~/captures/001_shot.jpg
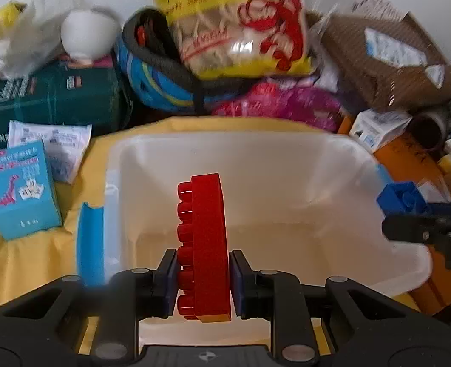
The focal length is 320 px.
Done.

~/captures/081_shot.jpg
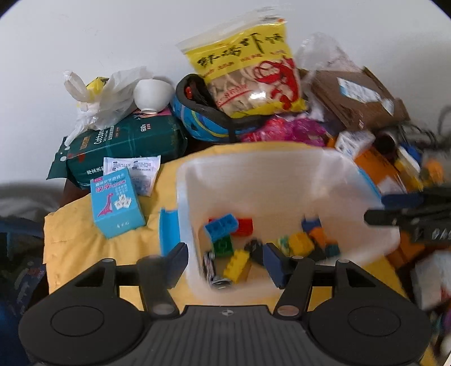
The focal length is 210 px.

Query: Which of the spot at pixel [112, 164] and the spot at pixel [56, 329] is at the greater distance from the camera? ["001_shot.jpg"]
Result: The spot at pixel [112, 164].
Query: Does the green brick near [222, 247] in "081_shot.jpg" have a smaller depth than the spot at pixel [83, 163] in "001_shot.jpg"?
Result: Yes.
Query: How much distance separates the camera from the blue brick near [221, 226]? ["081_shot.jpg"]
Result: 320 mm.
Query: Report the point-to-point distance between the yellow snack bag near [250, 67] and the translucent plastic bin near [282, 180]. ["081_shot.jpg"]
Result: 282 mm.
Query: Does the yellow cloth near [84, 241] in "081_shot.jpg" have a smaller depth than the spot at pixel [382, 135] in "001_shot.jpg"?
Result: Yes.
